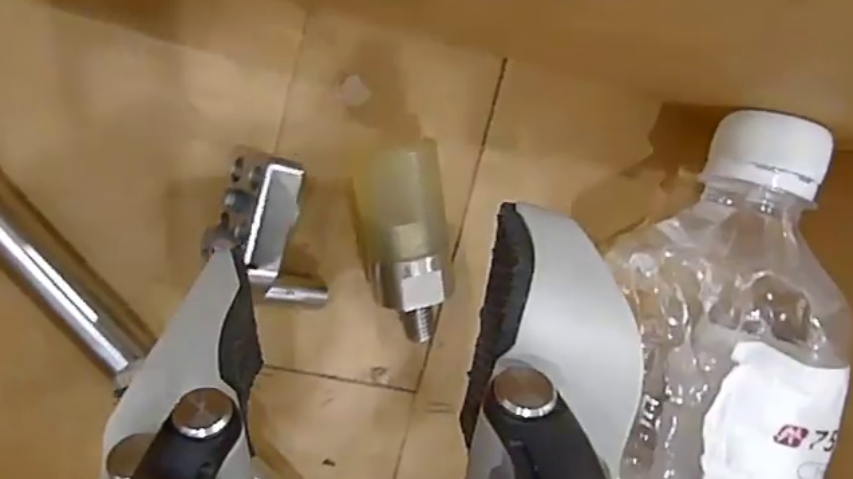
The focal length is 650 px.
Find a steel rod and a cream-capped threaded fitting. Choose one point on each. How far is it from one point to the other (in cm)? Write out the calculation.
Steel rod: pixel (8, 222), depth ≈ 16.8 cm
Cream-capped threaded fitting: pixel (398, 222), depth ≈ 17.6 cm
Gap in the image plane ≈ 10.0 cm
Depth gap = 17.6 − 16.8 = 0.8 cm
Straight-line distance = √(gap in the image plane² + depth gap²) = √(10.0² + 0.8²) = 10.0 cm
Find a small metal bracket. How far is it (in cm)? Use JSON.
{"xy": [271, 216], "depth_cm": 16.8}
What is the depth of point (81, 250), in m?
0.18
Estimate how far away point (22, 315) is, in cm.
18.4
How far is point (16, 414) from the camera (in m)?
0.19
